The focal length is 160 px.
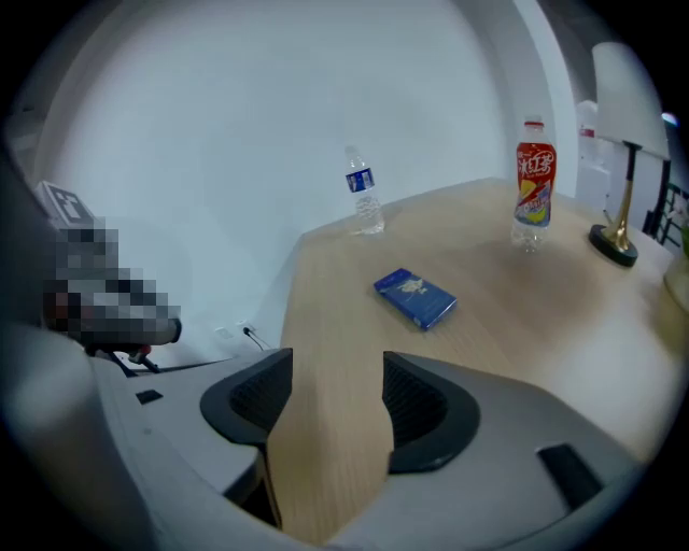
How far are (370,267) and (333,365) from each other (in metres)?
0.184

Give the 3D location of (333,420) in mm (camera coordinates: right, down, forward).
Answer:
(-7, 135, 118)

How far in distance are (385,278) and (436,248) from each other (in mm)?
130

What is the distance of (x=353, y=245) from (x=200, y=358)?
5.004 ft

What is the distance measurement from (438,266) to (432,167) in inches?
22.73

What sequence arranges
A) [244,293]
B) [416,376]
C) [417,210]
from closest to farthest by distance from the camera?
1. [416,376]
2. [417,210]
3. [244,293]

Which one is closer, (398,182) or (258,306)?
(398,182)

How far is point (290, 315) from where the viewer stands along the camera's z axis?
0.843 feet

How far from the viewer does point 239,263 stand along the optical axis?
65.1cm

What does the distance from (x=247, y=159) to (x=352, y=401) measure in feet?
2.329

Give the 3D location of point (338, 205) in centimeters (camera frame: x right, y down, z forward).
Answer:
(-0.9, -26.4, 59.3)

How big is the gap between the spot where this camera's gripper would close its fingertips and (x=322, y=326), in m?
0.114

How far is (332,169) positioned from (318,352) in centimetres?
58.1

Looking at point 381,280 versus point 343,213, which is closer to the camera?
point 381,280

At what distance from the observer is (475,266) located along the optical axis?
208mm

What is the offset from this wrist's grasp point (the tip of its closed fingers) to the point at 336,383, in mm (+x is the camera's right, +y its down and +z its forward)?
(2, 61, 41)

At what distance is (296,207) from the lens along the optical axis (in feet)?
1.888

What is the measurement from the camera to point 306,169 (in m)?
0.512

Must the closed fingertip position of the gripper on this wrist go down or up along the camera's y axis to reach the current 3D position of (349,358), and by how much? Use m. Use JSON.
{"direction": "down", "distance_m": 0.042}

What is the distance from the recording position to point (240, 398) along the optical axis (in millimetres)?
47

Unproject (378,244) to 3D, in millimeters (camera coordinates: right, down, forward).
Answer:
(85, -65, 357)

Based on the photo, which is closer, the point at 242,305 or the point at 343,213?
the point at 343,213

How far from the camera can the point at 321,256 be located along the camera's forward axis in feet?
1.316

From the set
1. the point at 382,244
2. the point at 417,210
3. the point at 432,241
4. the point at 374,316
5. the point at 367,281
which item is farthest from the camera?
the point at 417,210

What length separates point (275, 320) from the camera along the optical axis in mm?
850

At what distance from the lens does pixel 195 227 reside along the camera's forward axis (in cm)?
53.5

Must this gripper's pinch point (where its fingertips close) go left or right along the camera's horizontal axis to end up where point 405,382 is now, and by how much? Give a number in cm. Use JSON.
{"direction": "right", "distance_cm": 3.8}
